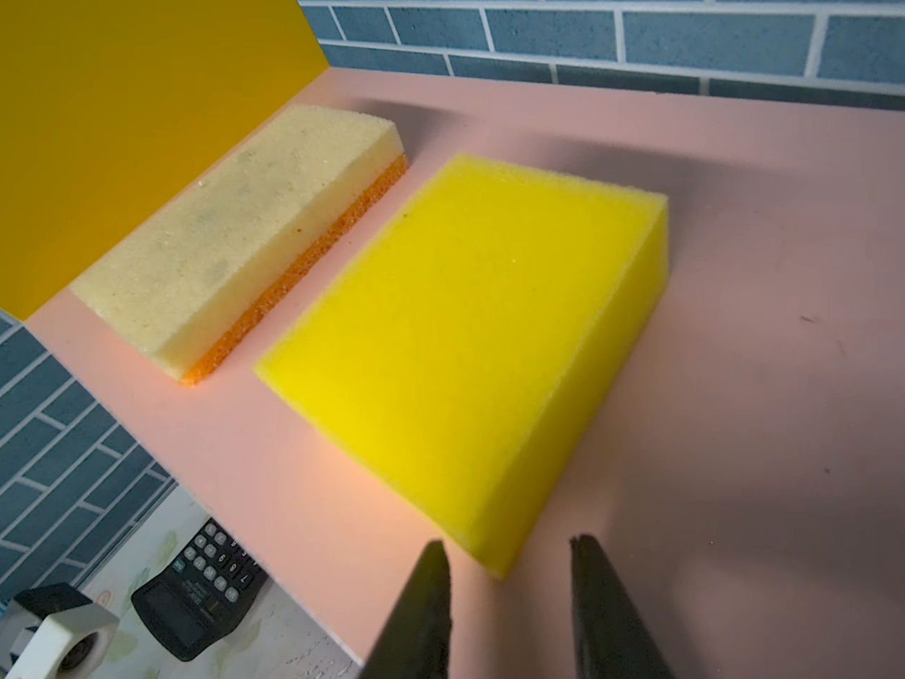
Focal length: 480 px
Planning a pinch grasp on the yellow sponge at pixel column 467, row 314: how wide is it in millimetres?
86

How far is the pink top board at pixel column 879, row 358 from me, looking through this camera in millimetres?
111

How far is the yellow sponge at pixel column 467, row 314 from where the picture was taken in millimetres?
112

